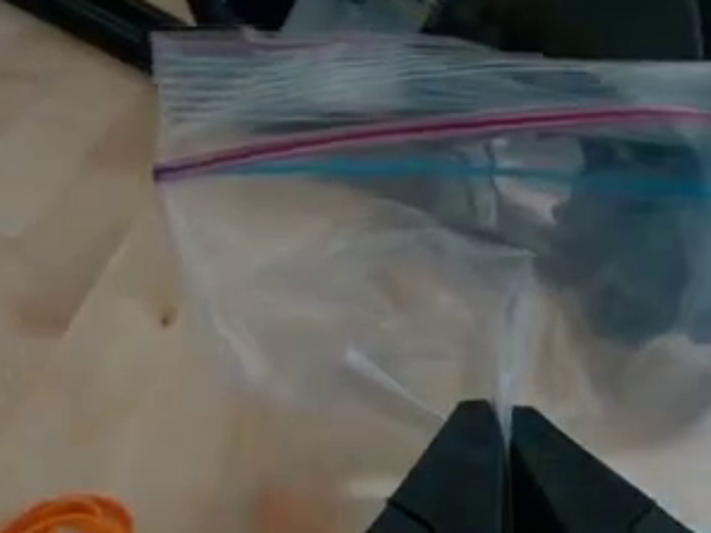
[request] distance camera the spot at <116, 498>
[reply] 31.1 centimeters, roughly.
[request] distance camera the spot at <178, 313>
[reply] 41.0 centimeters, roughly.
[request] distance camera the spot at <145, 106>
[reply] 55.5 centimeters, roughly.
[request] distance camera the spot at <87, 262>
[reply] 40.8 centimeters, roughly.
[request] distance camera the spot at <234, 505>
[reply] 33.4 centimeters, roughly.
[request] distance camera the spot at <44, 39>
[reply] 55.5 centimeters, roughly.
